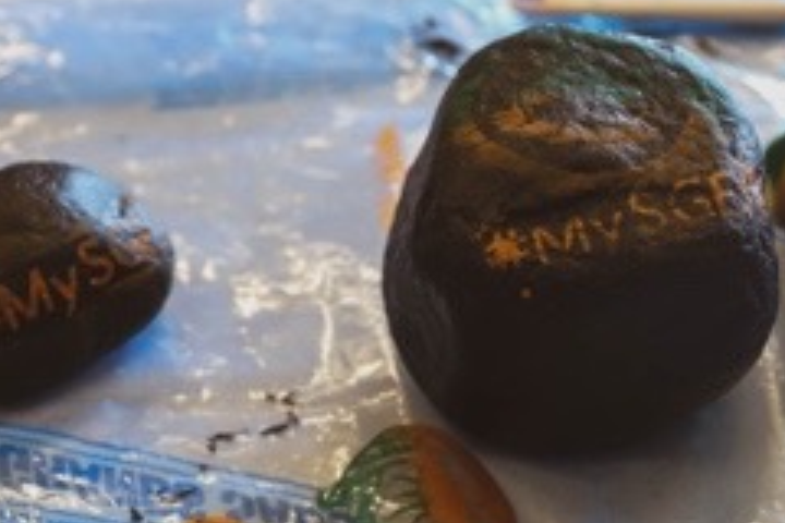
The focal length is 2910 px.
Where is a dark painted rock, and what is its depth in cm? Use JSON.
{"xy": [580, 243], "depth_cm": 94.2}
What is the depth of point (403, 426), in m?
1.004
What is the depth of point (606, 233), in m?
0.943
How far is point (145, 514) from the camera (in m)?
0.980
